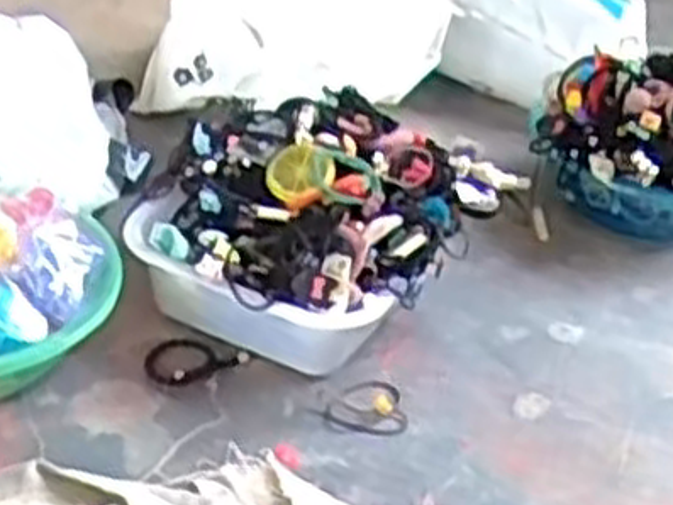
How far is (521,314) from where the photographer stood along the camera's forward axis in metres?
1.020

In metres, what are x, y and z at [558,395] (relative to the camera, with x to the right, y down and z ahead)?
(0.169, 0.109, 0.935)

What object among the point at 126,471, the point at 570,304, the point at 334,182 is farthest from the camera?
the point at 570,304

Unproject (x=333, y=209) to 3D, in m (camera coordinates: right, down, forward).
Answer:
(-0.003, -0.032, 0.896)

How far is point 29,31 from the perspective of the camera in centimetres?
118.1

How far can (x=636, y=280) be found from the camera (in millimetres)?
1079

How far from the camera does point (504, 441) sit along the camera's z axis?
0.889 meters

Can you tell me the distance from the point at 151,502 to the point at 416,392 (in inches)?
9.03

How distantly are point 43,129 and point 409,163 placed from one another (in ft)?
1.152

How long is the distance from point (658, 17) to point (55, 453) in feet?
3.601

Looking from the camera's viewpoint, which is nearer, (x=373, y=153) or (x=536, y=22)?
(x=373, y=153)

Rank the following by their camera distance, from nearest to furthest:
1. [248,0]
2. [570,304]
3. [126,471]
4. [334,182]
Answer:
[126,471] → [334,182] → [570,304] → [248,0]

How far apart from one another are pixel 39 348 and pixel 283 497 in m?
0.191

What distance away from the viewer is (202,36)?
122.3 cm

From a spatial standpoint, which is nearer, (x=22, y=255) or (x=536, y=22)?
(x=22, y=255)

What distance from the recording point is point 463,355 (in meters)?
0.952

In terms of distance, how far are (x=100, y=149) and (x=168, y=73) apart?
0.541ft

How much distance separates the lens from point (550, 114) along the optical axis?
1.125 metres

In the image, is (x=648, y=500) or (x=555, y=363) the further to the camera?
(x=555, y=363)

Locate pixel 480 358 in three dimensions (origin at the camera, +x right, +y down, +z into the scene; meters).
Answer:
(0.111, 0.082, 0.950)

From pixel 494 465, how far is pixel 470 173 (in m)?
0.253

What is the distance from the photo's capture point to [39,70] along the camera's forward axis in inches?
45.71

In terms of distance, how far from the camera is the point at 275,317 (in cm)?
87.2
